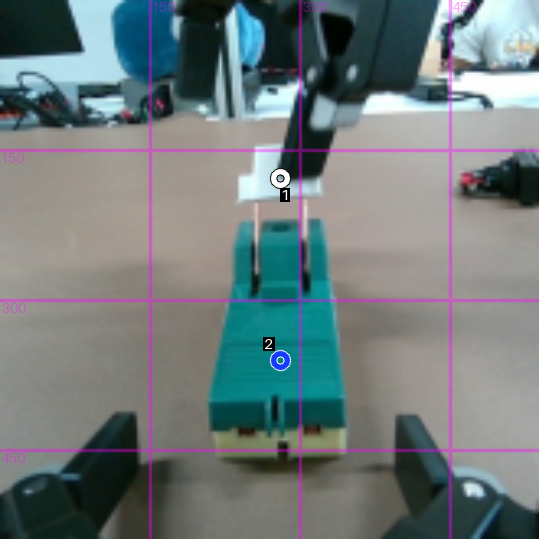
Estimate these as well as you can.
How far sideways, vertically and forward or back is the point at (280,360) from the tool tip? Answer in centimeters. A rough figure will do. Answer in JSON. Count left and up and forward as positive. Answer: {"left_cm": -1, "up_cm": 3, "forward_cm": -1}
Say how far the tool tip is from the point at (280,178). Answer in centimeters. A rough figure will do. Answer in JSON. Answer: {"answer_cm": 11}
